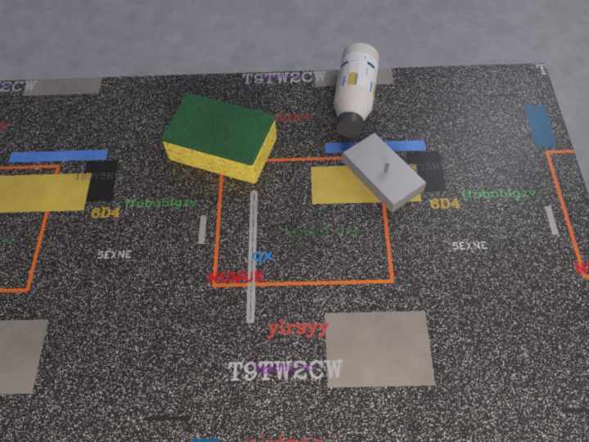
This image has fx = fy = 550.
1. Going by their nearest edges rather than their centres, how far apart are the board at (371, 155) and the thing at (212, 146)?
about 8.3cm
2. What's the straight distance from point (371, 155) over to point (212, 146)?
about 17.7cm
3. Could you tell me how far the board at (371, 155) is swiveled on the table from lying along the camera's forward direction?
about 33 deg
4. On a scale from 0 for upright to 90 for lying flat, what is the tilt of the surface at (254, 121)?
about 90 deg
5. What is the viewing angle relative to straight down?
about 30 deg
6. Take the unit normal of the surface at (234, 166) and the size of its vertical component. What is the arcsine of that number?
about 1 deg
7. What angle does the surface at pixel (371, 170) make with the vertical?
about 90 deg
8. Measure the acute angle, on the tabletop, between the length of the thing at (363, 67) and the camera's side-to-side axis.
about 80 deg
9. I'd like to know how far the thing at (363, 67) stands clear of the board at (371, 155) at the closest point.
about 0.8cm
